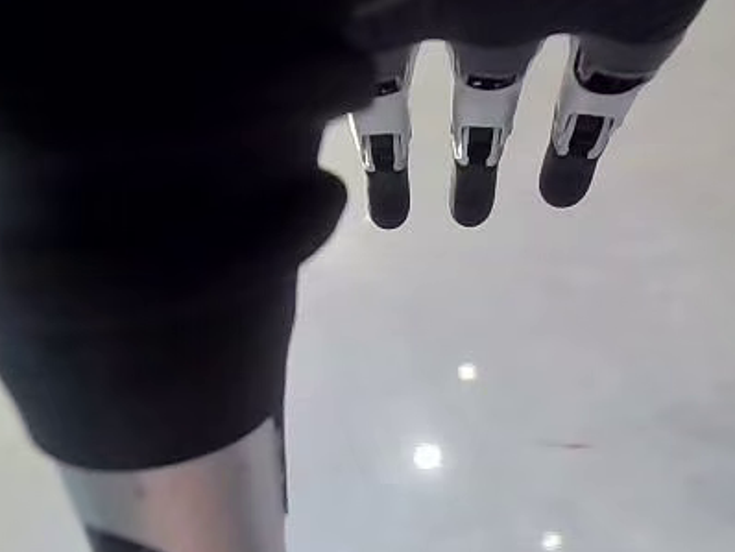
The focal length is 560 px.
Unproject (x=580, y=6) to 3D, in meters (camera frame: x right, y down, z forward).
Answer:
(0.027, -0.033, 0.075)

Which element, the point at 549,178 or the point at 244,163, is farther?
the point at 549,178

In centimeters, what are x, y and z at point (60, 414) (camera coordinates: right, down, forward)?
(-3.3, 1.5, 6.0)

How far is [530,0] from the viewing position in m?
0.074

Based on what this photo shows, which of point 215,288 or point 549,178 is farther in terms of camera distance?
point 549,178

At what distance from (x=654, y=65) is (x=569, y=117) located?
39 mm

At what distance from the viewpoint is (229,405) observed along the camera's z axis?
0.202 ft

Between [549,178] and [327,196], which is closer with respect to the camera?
[327,196]

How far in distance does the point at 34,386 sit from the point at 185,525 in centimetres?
2.4

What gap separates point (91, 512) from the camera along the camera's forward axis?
64 mm

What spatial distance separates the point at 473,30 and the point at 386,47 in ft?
0.080

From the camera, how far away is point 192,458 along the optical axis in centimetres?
6.2

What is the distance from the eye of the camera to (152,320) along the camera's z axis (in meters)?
0.046

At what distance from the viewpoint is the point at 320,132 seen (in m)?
0.050

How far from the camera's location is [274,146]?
4.6 centimetres

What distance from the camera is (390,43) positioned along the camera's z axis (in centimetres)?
6.4

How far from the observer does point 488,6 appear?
0.074m

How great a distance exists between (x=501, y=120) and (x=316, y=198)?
127mm

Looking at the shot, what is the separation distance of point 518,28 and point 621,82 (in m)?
0.056

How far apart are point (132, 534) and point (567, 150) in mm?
144

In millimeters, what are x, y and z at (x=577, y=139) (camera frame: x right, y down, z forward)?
(57, -36, 156)
